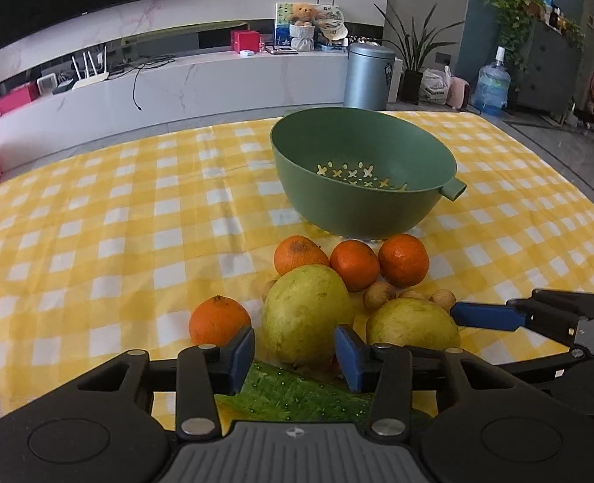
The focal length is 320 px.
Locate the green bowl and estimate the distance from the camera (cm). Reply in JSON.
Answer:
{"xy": [363, 174], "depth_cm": 39.7}

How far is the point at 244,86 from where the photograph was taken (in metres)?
1.553

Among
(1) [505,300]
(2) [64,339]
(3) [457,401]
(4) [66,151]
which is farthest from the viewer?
(4) [66,151]

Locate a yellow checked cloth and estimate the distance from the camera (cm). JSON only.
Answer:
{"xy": [97, 235], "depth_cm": 31.0}

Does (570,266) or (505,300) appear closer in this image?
(505,300)

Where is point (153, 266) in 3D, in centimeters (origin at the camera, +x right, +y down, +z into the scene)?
(-13.5, 2.2, 28.3)

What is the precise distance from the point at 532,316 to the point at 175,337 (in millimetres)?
256

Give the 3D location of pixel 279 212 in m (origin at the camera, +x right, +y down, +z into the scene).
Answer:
(-0.018, -0.032, 0.350)

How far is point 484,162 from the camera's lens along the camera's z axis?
1.614 feet

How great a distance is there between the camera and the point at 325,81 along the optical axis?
66.03 inches

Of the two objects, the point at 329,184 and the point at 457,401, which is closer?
the point at 457,401

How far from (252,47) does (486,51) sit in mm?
2000

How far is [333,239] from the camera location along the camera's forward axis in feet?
1.060

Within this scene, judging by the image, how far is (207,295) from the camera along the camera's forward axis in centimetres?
26.2

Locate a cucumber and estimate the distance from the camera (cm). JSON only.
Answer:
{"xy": [294, 393], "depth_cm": 17.3}

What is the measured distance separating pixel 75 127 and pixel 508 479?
184.4 cm

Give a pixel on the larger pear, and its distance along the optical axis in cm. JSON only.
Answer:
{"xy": [306, 313], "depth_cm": 19.0}

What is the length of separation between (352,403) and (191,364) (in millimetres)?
118

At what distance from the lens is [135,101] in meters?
1.370

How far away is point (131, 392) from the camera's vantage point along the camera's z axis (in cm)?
7.0

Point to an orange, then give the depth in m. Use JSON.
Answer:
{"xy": [219, 320], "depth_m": 0.206}

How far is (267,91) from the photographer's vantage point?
63.70 inches
